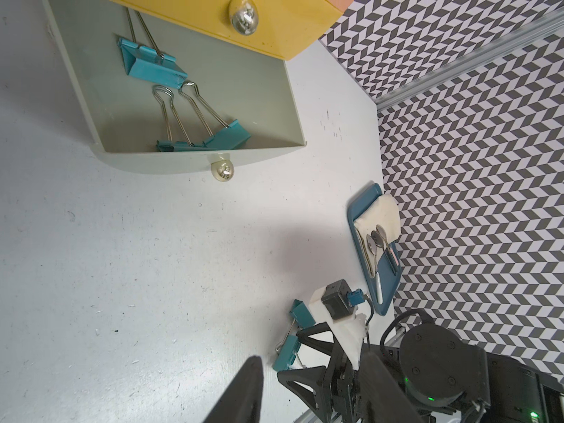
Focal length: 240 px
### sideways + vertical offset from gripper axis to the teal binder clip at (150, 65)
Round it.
Shift 15 cm to the left and 12 cm up.

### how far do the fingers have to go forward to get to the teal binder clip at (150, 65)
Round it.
Around 21 cm to go.

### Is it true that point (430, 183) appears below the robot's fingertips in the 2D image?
No.

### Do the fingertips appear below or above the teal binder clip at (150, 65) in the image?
The fingertips appear below the teal binder clip at (150, 65) in the image.

